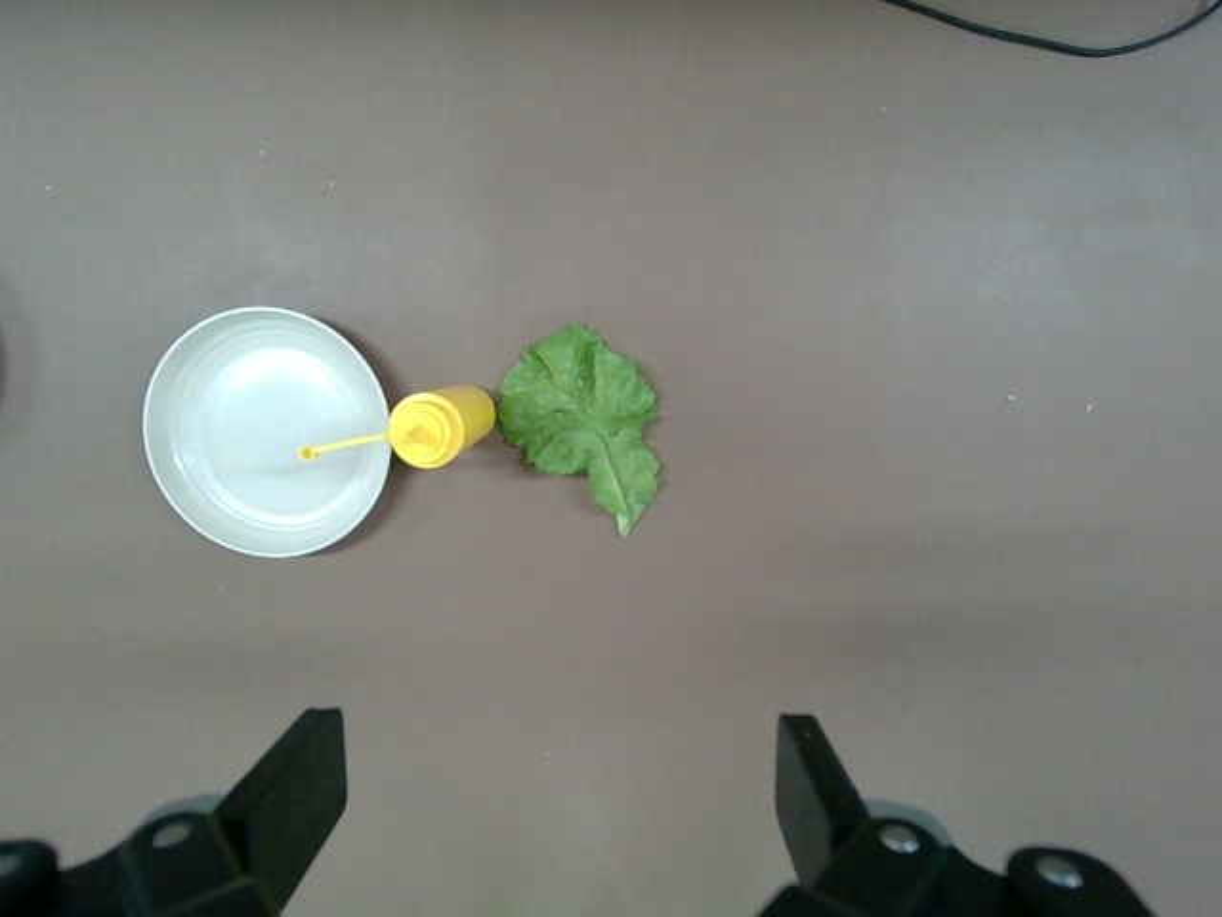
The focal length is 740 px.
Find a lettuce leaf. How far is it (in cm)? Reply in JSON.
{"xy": [579, 402], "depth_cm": 58.7}
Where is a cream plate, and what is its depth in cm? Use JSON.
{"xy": [260, 381], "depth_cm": 59.3}
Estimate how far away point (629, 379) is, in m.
0.577
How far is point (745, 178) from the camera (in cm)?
57.5
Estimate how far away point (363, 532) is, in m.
0.616
